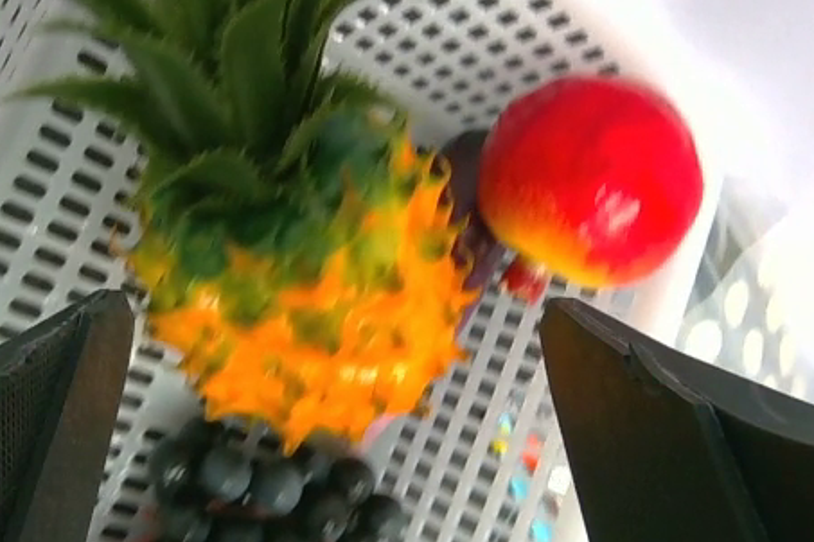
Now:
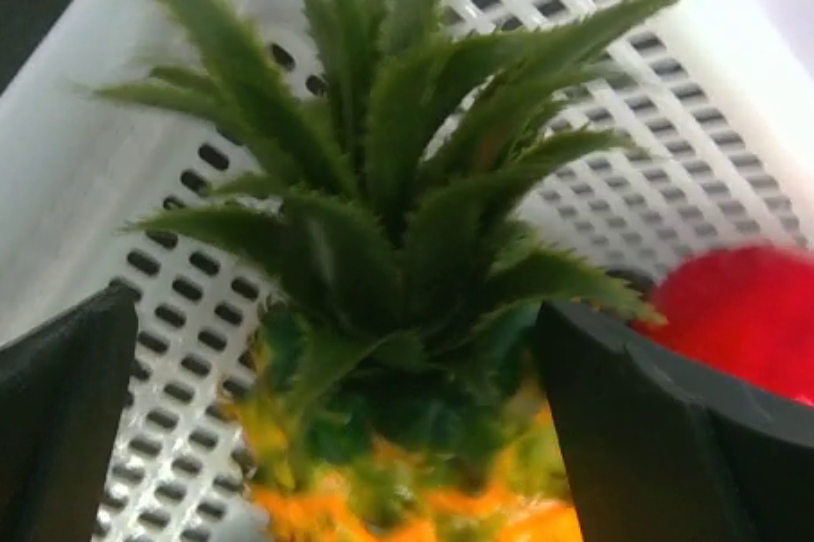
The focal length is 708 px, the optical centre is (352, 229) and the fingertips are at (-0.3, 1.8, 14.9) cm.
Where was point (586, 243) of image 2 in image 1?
[442, 111]
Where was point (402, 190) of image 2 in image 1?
[210, 31]
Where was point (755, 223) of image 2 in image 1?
[565, 62]
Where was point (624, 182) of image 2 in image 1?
[455, 43]
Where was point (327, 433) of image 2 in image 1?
[198, 254]
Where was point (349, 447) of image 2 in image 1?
[215, 264]
